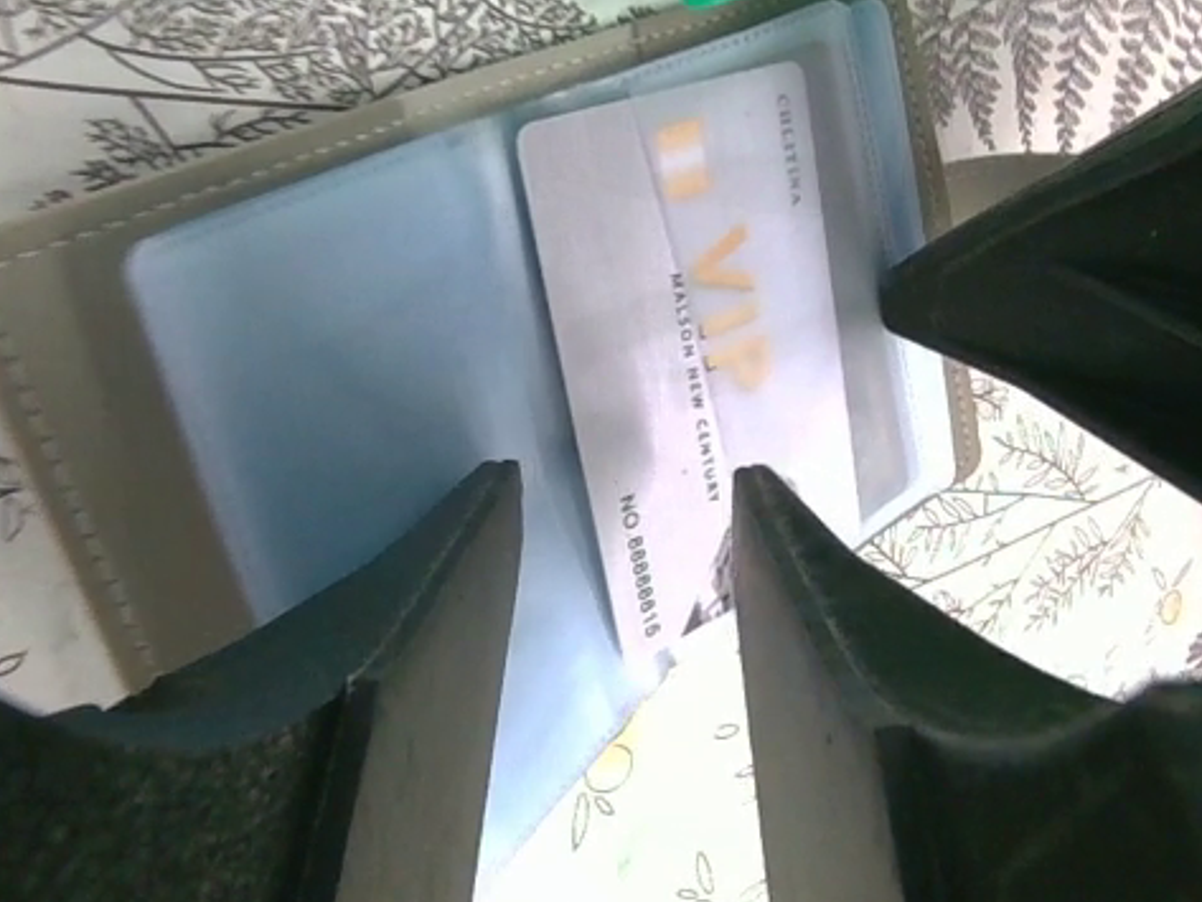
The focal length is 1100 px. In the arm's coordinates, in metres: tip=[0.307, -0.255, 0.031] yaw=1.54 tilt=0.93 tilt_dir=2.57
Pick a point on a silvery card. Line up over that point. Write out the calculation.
Silvery card: pixel (705, 311)
Where the gripper would land: (548, 455)
Error right in the image ≈ 0.027 m
Error up in the image ≈ 0.021 m
Image right, in the arm's axes = (cos(yaw), sin(yaw)) = (cos(1.54), sin(1.54)) = (0.031, 1.000)
Image up, in the arm's axes = (-sin(yaw), cos(yaw)) = (-1.000, 0.031)
Move = error right * image right + error up * image up = 0.027 * (0.031, 1.000) + 0.021 * (-1.000, 0.031) = (-0.020, 0.028) m
Target = tip + move = (0.307, -0.255) + (-0.020, 0.028) = (0.287, -0.227) m
Length of the move = sqrt((-0.020)^2 + 0.028^2) = 0.034 m
Lined up to begin with (within 0.02 m)? 0.034 >= 0.02, so no
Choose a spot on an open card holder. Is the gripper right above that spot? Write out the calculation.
Open card holder: pixel (36, 382)
Where the gripper would land: (548, 455)
Error right in the image ≈ -0.069 m
Error up in the image ≈ 0.017 m
Image right, in the arm's axes = (cos(yaw), sin(yaw)) = (cos(1.54), sin(1.54)) = (0.031, 1.000)
Image up, in the arm's axes = (-sin(yaw), cos(yaw)) = (-1.000, 0.031)
Move = error right * image right + error up * image up = -0.069 * (0.031, 1.000) + 0.017 * (-1.000, 0.031) = (-0.019, -0.068) m
Target = tip + move = (0.307, -0.255) + (-0.019, -0.068) = (0.288, -0.323) m
Length of the move = sqrt((-0.019)^2 + (-0.068)^2) = 0.071 m
Lined up (within 0.02 m)? 0.071 >= 0.02, so no
